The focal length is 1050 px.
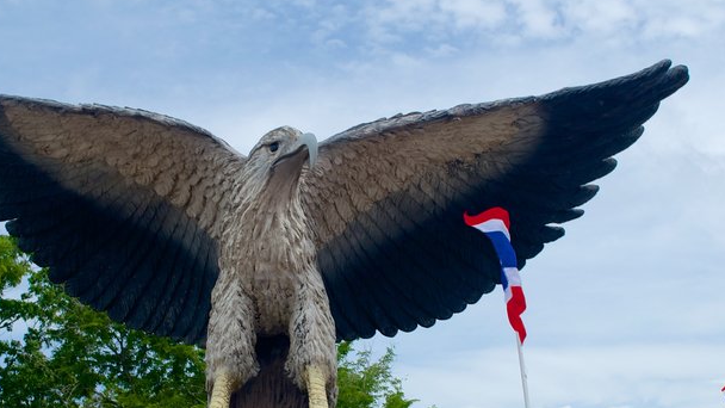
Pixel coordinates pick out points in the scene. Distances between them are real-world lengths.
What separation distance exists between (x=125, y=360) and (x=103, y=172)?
44.6 feet

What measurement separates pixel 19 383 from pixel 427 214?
14.5 metres

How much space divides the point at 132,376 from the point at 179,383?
1.08 meters

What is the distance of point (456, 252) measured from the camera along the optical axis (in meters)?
7.38

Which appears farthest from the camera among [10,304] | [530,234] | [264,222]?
[10,304]

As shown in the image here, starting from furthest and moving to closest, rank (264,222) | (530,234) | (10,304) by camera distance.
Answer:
1. (10,304)
2. (530,234)
3. (264,222)

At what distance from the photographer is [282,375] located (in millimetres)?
6581

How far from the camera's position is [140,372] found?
19.7 meters

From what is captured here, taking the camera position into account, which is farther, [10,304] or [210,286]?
[10,304]

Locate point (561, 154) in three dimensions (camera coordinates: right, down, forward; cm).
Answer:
(131, -33, 707)

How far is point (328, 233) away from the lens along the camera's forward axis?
7.01 meters

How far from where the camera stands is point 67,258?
7.19 m

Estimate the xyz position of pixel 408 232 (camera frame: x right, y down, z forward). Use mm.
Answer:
(313, 193, 7244)

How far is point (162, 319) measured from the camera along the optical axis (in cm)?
729

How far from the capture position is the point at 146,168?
677 centimetres

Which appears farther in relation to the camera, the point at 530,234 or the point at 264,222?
the point at 530,234

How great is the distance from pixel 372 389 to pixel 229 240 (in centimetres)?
1400

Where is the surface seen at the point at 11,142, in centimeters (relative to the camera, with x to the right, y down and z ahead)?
(-226, -40, 662)

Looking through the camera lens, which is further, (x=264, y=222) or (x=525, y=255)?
(x=525, y=255)

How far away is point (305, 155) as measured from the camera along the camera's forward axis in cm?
617

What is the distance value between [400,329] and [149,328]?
70.4 inches

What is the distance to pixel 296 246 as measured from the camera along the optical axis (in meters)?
6.39

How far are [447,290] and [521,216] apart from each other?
0.74 metres
